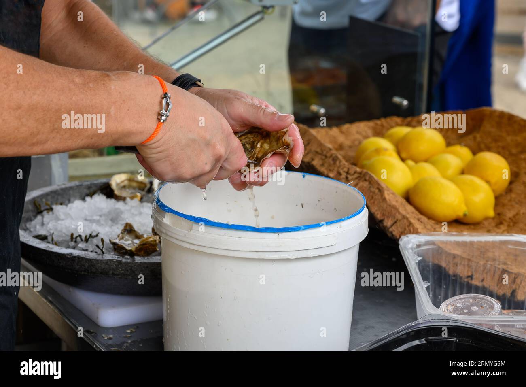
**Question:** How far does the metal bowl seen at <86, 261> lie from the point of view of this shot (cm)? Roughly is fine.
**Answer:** 125 cm.

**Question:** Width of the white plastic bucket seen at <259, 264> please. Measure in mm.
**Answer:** 236 mm.

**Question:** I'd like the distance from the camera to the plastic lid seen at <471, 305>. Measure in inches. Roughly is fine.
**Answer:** 47 in.

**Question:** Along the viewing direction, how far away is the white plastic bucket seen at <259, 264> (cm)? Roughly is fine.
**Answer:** 103 cm.

